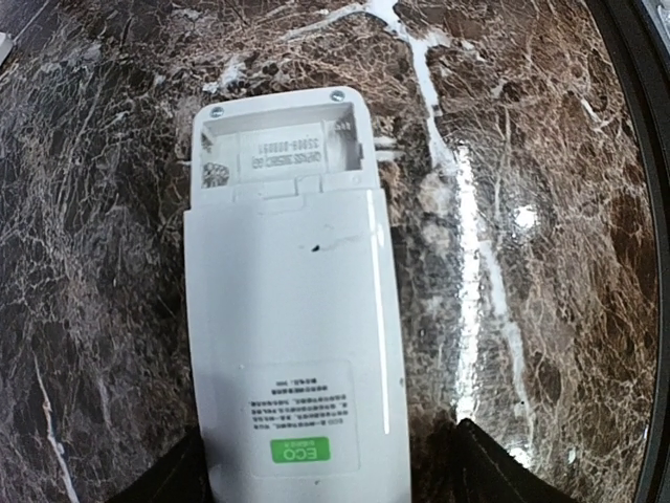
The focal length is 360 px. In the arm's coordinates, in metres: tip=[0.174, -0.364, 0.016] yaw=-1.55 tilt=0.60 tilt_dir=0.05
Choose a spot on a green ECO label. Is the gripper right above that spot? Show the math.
Green ECO label: at (291, 450)
Going straight down, the gripper lands at: (334, 443)
Gap right in the image ≈ -0.011 m
Gap up in the image ≈ 0.002 m
Image right, in the arm's axes = (cos(yaw), sin(yaw)) = (cos(-1.55), sin(-1.55)) = (0.021, -1.000)
Image up, in the arm's axes = (-sin(yaw), cos(yaw)) = (1.000, 0.021)
Move = gap right × image right + gap up × image up = -0.011 × (0.021, -1.000) + 0.002 × (1.000, 0.021) = (0.002, 0.011) m
New position = tip + move = (0.174, -0.364) + (0.002, 0.011) = (0.176, -0.353) m
Distance to move = √(0.002² + 0.011²) = 0.011 m
Lined up (within 0.02 m)? 0.011 < 0.02, so yes
